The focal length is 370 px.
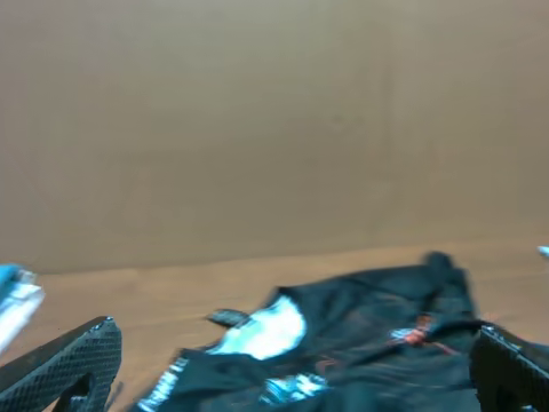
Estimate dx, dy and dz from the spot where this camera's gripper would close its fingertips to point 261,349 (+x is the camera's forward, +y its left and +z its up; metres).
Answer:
(0.329, 0.020, -0.130)

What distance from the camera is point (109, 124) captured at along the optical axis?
545mm

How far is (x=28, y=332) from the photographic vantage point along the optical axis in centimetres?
45.6

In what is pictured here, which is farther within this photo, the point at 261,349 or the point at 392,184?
the point at 392,184

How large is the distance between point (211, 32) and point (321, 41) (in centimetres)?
16.9

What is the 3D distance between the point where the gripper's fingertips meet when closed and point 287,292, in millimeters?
438

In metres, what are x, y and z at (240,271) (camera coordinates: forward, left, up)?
(0.611, 0.054, -0.107)

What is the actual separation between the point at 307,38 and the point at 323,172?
0.709 feet

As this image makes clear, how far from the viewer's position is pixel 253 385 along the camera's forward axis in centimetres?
35.5

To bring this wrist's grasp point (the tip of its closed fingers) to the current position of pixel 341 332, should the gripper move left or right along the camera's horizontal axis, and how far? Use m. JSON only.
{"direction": "right", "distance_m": 0.079}

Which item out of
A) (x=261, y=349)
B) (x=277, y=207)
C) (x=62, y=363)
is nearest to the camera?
(x=62, y=363)

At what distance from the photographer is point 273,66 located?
0.570 metres

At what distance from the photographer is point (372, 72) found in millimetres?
609

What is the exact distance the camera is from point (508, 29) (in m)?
0.640

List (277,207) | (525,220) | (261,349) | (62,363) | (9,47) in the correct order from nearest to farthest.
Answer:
(62,363) → (261,349) → (9,47) → (277,207) → (525,220)

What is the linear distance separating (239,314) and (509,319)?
14.52 inches

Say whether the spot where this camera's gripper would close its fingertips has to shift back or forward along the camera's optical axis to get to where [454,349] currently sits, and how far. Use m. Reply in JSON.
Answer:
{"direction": "forward", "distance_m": 0.308}

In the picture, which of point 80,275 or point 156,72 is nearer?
point 156,72

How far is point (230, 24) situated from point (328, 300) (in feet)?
1.371

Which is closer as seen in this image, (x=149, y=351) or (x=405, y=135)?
(x=149, y=351)

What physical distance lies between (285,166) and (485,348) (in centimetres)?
55.0

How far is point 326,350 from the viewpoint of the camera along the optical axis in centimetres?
42.3

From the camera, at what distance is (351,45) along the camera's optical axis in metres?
0.586

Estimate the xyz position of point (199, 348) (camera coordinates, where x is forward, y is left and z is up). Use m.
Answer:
(0.431, 0.085, -0.163)

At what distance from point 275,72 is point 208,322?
0.375m

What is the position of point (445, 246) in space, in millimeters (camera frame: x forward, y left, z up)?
(725, -345, -82)

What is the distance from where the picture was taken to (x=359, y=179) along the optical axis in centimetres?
66.6
